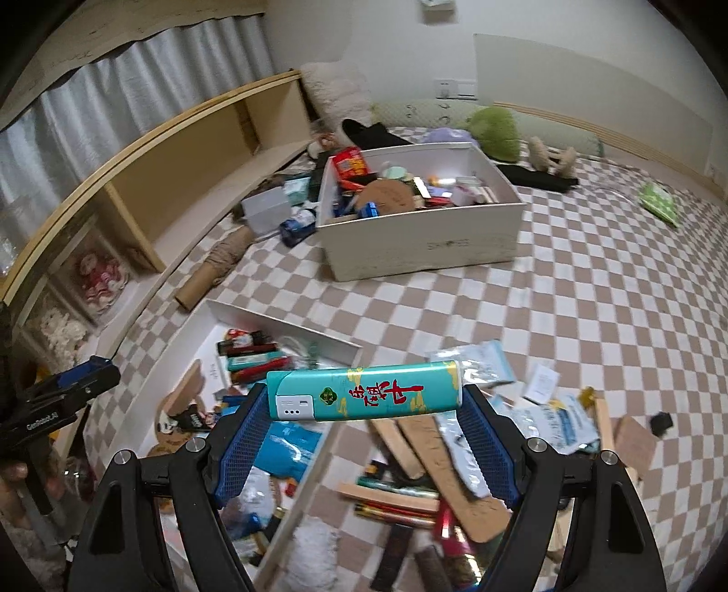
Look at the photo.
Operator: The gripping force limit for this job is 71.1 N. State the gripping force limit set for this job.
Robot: The gripping force limit is 71.1 N.
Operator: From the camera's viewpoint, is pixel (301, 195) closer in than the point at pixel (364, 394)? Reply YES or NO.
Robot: NO.
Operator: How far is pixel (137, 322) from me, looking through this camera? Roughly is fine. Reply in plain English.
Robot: Approximately 0.44 m.
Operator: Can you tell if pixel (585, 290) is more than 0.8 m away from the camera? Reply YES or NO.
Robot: NO.
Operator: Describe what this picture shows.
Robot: A two-fingered black gripper grasps a teal package over a brown-and-white checkered cloth, with two white boxes full of assorted items, more loose items in front, and a wooden shelf on the left.
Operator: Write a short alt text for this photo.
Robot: A gripper holds a teal box with red lettering above a checkered surface strewn with small items and two white boxes.
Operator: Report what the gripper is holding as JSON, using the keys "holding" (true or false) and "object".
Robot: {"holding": true, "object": "teal box with red lettering"}
